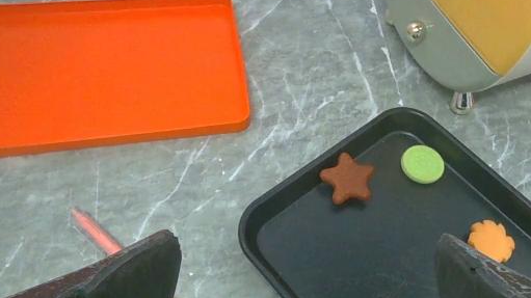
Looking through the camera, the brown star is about 16.9 inches away.
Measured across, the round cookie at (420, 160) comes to 1.8 inches.
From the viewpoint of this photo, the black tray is 16.0 inches away.
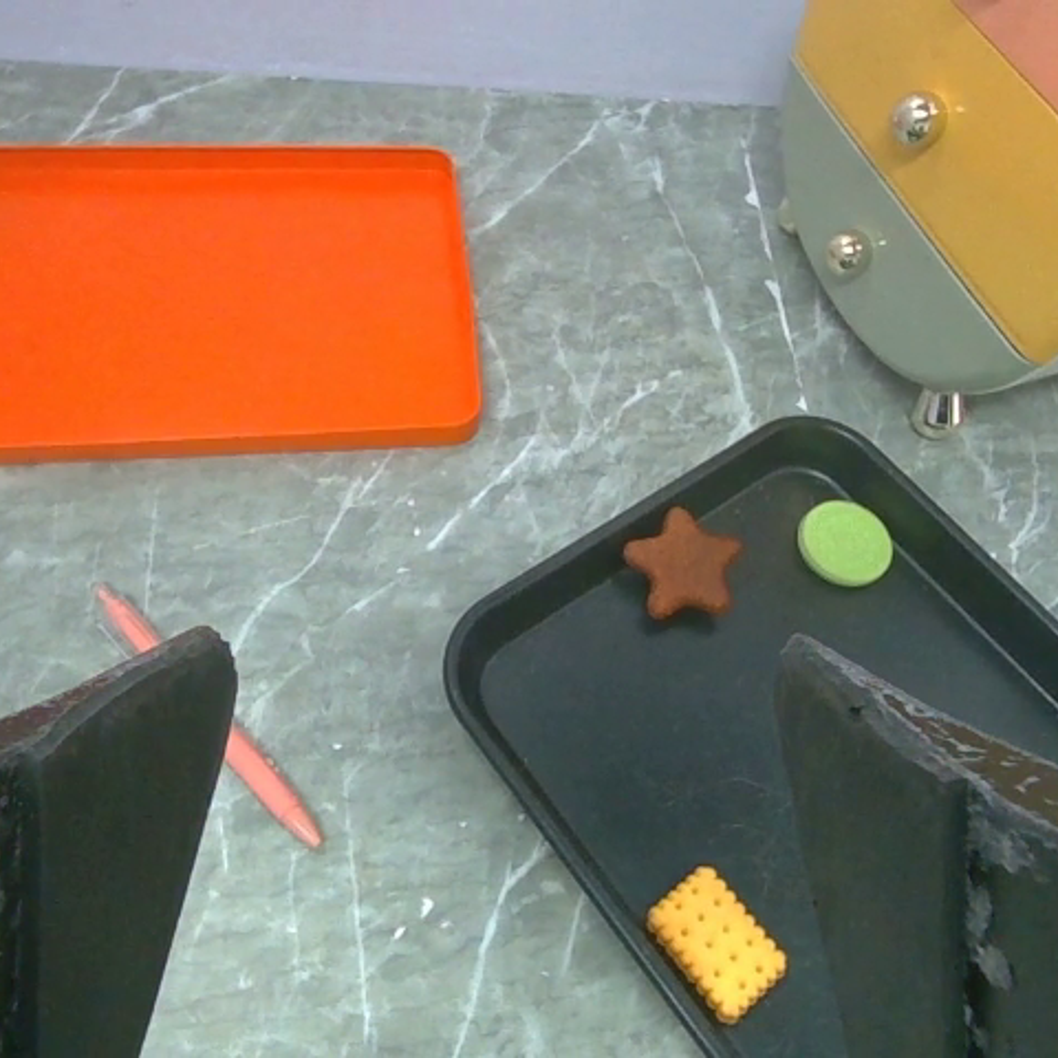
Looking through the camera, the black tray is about 15.9 inches away.
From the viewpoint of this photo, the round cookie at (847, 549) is 17.5 inches away.
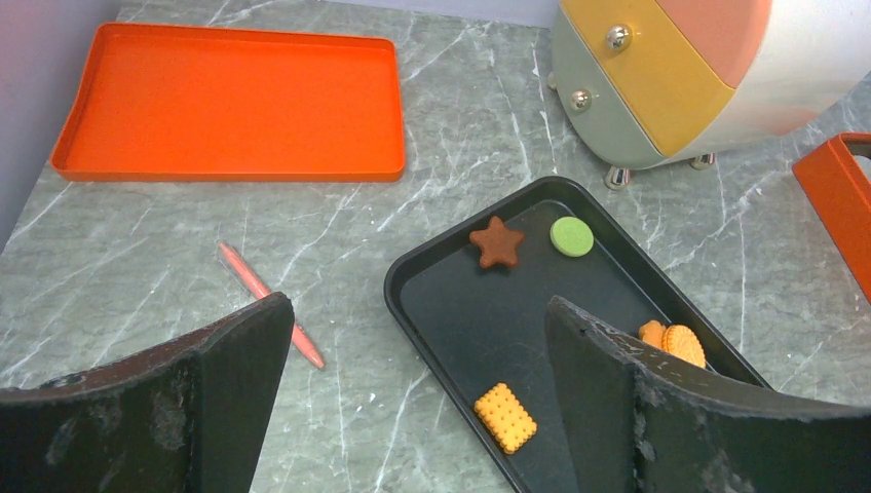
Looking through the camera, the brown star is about 16.5 inches away.
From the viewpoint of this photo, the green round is 17.7 inches away.
